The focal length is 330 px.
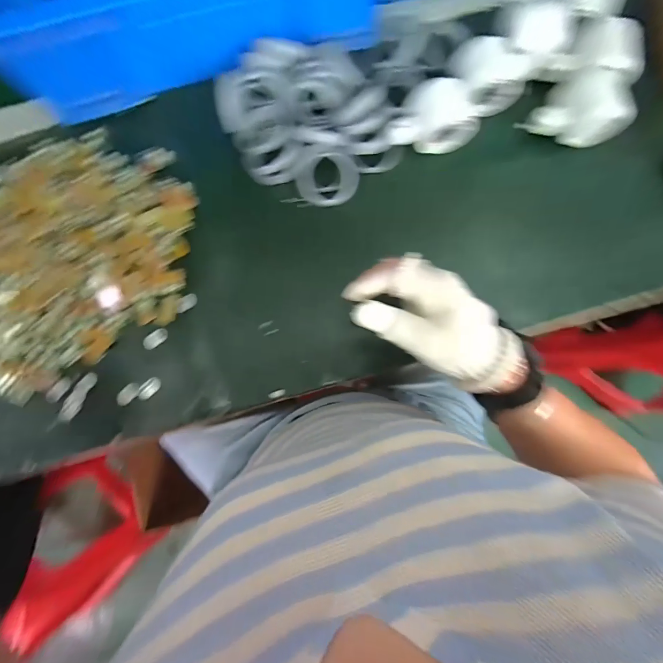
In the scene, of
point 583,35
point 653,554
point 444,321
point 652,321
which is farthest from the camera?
point 652,321

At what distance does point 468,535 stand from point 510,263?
0.38 meters

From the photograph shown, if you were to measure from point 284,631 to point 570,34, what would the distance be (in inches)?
23.84

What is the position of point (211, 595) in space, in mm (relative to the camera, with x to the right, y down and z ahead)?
(-73, 160, 200)

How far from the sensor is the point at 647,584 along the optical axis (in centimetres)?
16.0

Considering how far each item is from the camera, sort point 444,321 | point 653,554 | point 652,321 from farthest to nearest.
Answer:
point 652,321 → point 444,321 → point 653,554

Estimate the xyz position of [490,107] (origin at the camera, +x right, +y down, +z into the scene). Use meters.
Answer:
(0.191, -0.269, 0.399)

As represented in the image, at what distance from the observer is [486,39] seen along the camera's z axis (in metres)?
0.37

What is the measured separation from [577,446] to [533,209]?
0.29 meters

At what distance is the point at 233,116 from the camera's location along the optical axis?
37.9 cm

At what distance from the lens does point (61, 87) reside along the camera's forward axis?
0.37 meters

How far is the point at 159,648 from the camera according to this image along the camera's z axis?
0.19 meters

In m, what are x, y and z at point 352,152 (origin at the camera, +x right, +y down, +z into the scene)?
(0.025, -0.212, 0.393)

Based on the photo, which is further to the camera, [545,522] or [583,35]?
[583,35]

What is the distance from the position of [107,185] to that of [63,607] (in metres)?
0.89

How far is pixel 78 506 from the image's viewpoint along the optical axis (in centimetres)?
108.6

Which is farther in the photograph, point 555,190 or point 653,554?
point 555,190

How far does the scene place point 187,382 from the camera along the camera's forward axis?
38.1 cm

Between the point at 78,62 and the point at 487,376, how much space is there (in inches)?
19.87

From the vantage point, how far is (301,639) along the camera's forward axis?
17.9 cm

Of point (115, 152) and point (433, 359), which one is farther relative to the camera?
point (115, 152)

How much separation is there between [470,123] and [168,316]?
0.41m

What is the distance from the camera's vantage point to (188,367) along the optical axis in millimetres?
383
